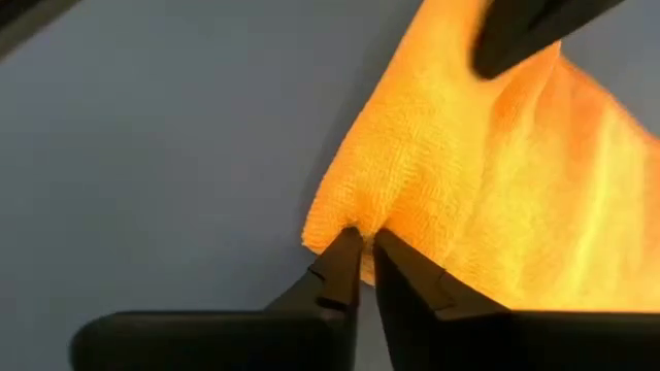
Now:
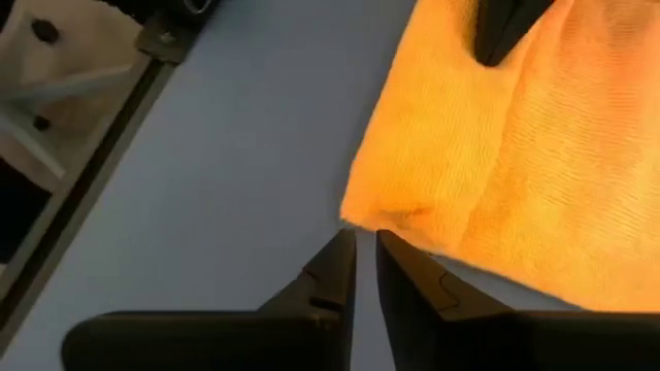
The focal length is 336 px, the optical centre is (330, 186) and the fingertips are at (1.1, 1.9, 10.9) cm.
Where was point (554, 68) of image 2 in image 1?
[534, 126]
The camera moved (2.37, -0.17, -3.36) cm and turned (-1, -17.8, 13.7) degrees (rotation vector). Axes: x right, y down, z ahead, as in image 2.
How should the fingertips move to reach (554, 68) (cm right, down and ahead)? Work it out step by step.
Same point in image 1: (534, 126)
Lens distortion: small
Corrected for the turn = (534, 126) rotated by (1, 17.8, -13.7) degrees = (687, 26)
Shift in x = 687 - 554 = 133 px
Pixels from centre = 687 - 330 = 357 px
Depth = (focal length × move right - pixels from centre × move ahead) / shift = (336 × 2.37 - 357 × (-3.36)) / 133 = (796.32 - (-1199.52)) / 133 = 1995.84 / 133 = 15.0 cm
Right of the camera ≈ 10.1 cm
Down from the camera ≈ -5.4 cm
Offset = (right, down, depth) - fingertips = (10.1, -5.4, 15.0) - (1.1, 1.9, 10.9) = (9.0, -7.3, 4.1) cm
Would closing now pinch that exact spot? no
